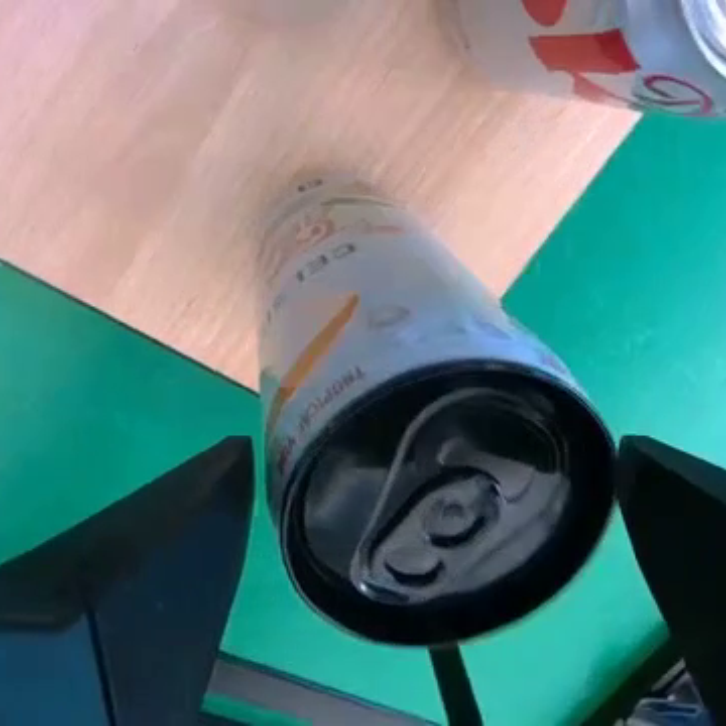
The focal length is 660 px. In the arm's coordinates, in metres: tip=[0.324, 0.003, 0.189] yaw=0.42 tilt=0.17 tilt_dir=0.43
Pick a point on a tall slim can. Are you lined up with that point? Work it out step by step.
Tall slim can: at (394, 426)
Spot straight below the gripper: (455, 477)
Error right in the image ≈ -0.011 m
Error up in the image ≈ 0.014 m
Image right, in the arm's axes = (cos(yaw), sin(yaw)) = (cos(0.42), sin(0.42)) = (0.913, 0.408)
Image up, in the arm's axes = (-sin(yaw), cos(yaw)) = (-0.408, 0.913)
Move = error right × image right + error up × image up = -0.011 × (0.913, 0.408) + 0.014 × (-0.408, 0.913) = (-0.016, 0.008) m
New position = tip + move = (0.324, 0.003) + (-0.016, 0.008) = (0.308, 0.011) m
Distance to move = √((-0.016)² + 0.008²) = 0.018 m
Lined up (within 0.02 m)? 0.018 < 0.02, so yes
